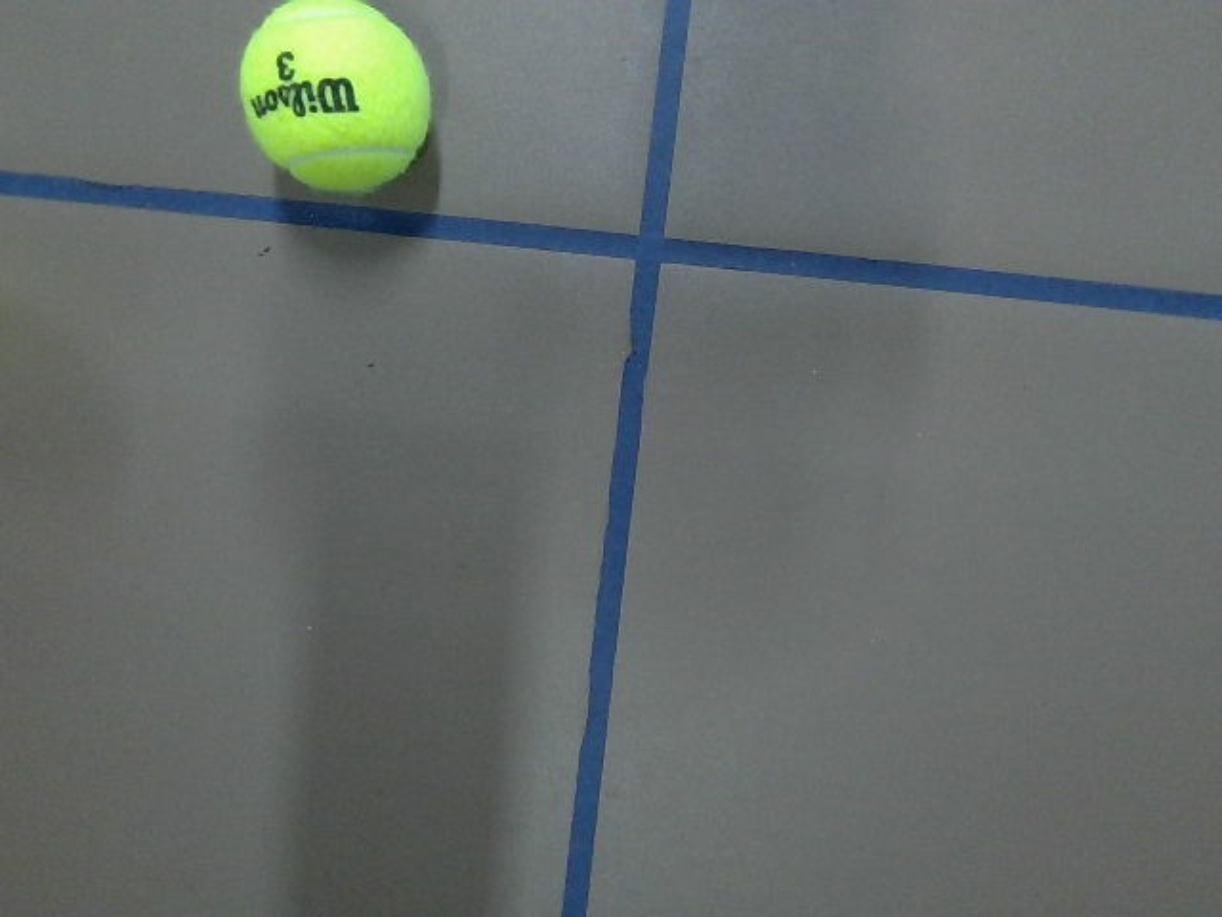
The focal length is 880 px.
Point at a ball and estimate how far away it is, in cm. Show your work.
Location: (337, 100)
Opposite edges: (241, 96), (430, 96)
Size in pixels = 430 - 241 = 189 px
True size ≈ 6.6 cm
Depth = focal length × true size / size in pixels = 880 × 6.6 / 189 = 30.7 cm
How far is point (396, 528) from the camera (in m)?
0.367
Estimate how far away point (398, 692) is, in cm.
36.7
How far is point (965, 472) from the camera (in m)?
0.357
